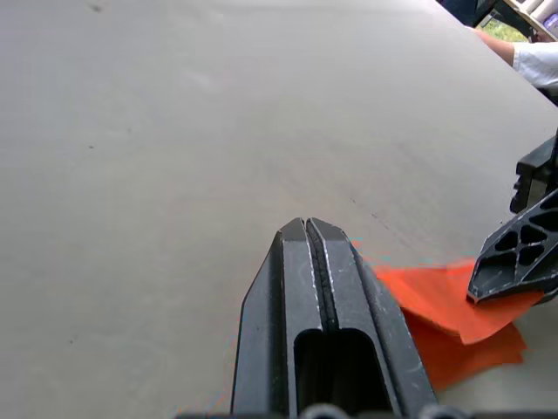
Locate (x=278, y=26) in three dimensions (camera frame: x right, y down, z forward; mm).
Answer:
(1, -113, 211)

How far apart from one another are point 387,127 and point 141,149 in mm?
142

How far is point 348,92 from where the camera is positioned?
20.2 centimetres

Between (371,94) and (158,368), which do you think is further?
(371,94)

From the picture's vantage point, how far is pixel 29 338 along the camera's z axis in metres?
0.073

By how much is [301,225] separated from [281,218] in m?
0.029

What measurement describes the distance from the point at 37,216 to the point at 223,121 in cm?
7.5

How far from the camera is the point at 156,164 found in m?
0.113

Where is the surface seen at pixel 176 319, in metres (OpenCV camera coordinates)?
(-0.026, 0.029, 0.089)

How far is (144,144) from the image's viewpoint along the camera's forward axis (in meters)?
0.116

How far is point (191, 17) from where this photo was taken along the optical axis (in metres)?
0.174

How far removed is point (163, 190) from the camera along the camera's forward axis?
0.109 metres

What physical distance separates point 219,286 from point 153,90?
82 millimetres

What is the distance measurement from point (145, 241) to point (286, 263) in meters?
0.047

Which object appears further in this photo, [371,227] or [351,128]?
[351,128]

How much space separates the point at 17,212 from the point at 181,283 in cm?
4.5

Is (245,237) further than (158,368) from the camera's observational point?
Yes

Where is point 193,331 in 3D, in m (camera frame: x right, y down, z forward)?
(-0.022, 0.032, 0.090)

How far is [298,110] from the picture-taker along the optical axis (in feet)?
0.554

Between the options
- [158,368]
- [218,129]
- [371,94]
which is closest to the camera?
[158,368]

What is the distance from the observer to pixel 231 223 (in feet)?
0.372

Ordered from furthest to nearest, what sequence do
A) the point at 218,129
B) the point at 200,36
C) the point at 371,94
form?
the point at 371,94
the point at 200,36
the point at 218,129

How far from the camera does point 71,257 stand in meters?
0.086
